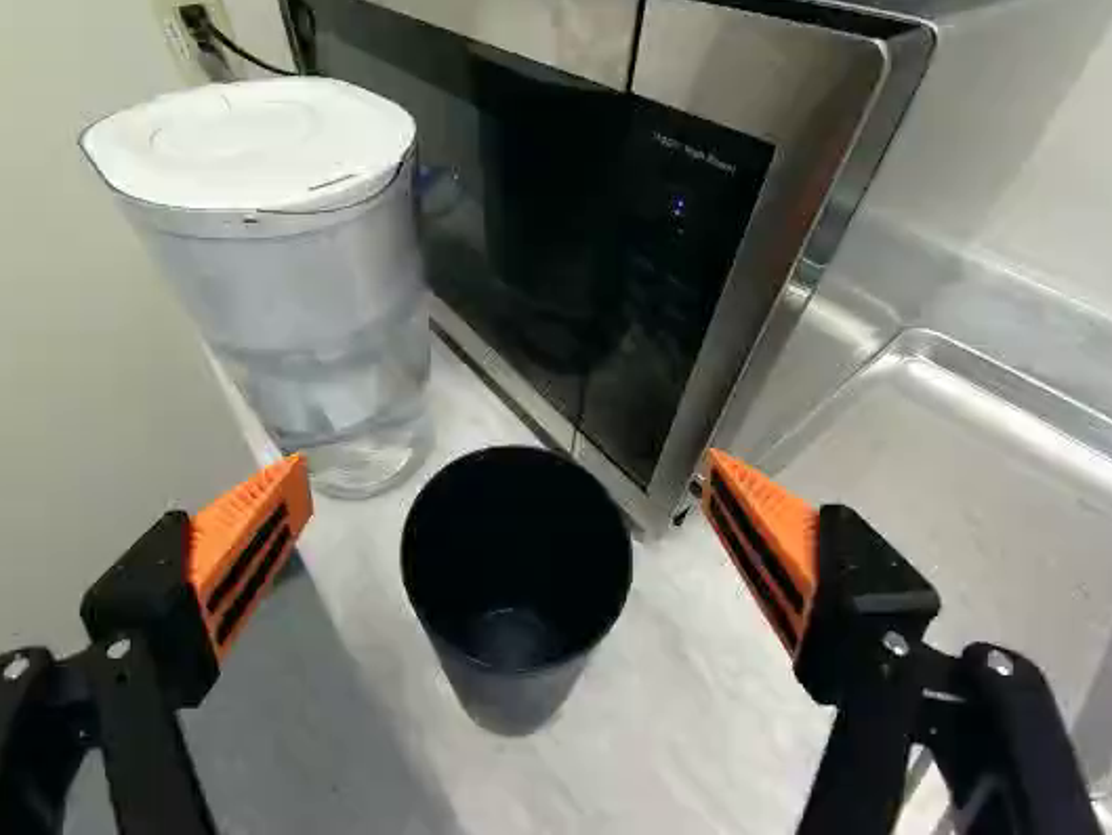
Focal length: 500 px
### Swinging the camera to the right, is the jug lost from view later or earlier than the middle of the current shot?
earlier

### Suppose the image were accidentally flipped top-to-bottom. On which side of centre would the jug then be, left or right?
left

